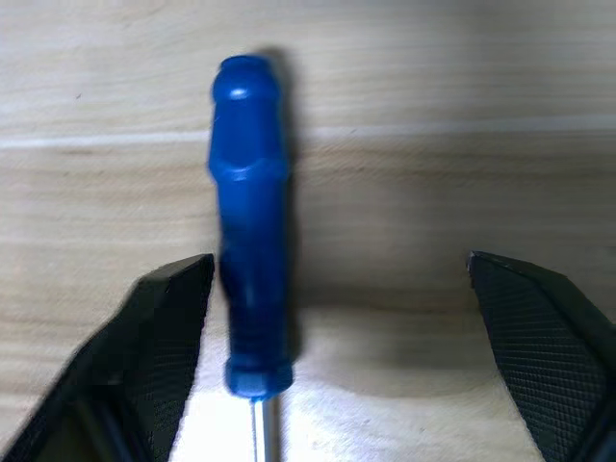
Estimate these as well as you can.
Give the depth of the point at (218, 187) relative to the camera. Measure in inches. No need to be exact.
Around 4in.

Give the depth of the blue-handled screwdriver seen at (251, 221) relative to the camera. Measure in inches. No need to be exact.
Around 4in.

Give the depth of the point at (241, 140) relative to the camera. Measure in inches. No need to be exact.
Around 4in.

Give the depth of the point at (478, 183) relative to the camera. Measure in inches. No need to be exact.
Around 4in.

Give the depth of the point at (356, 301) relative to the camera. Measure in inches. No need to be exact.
Around 4in.

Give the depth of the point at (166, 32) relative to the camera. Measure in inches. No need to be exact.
Around 5in.

